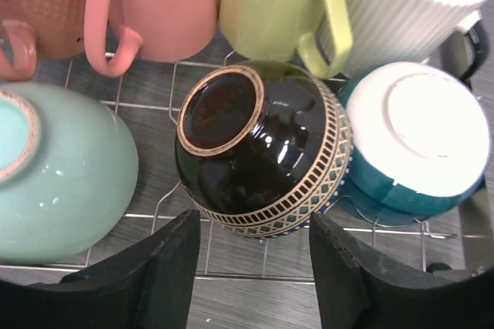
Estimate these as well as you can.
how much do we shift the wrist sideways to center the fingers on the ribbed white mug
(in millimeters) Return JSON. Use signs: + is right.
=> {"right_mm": 90}
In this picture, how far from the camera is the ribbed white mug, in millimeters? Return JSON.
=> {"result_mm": 198}
